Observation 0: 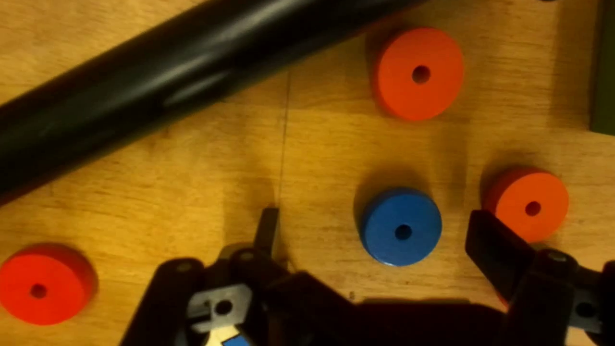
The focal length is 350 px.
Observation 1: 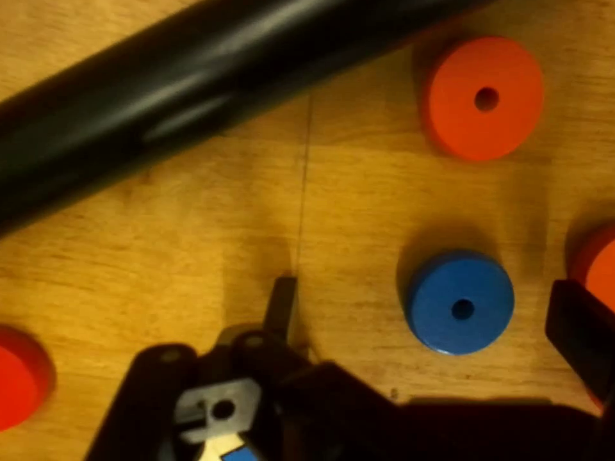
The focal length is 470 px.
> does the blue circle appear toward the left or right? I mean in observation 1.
Right
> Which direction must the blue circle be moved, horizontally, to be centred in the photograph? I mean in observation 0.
Left
